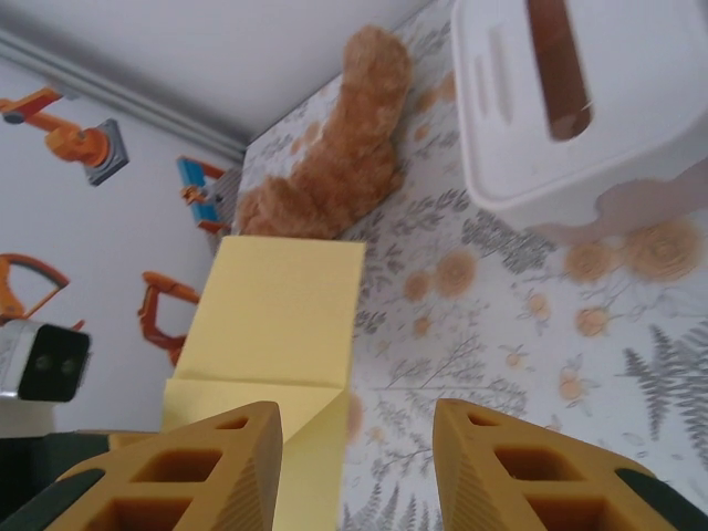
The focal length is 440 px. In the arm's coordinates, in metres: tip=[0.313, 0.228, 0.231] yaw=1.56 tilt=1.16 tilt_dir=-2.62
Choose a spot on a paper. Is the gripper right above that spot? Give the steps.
Paper: at (269, 337)
Going straight down, the gripper lands at: (684, 451)
Error right in the image ≈ -0.138 m
Error up in the image ≈ 0.061 m
Image right, in the arm's axes = (cos(yaw), sin(yaw)) = (cos(1.56), sin(1.56)) = (0.011, 1.000)
Image up, in the arm's axes = (-sin(yaw), cos(yaw)) = (-1.000, 0.011)
Move = error right · image right + error up · image up = -0.138 · (0.011, 1.000) + 0.061 · (-1.000, 0.011) = (-0.063, -0.137) m
New position = tip + move = (0.313, 0.228) + (-0.063, -0.137) = (0.250, 0.091) m
Distance to move = √((-0.063)² + (-0.137)²) = 0.151 m
Lined up (within 0.02 m)? 0.151 ≥ 0.02, so no
